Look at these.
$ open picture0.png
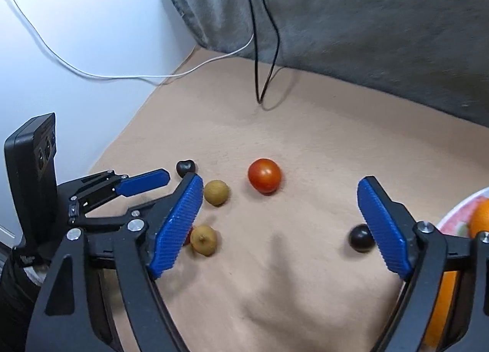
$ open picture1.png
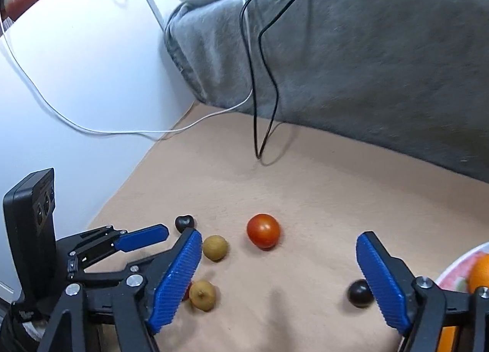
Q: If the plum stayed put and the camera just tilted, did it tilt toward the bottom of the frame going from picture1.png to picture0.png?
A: yes
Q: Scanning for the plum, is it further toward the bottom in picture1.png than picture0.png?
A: yes
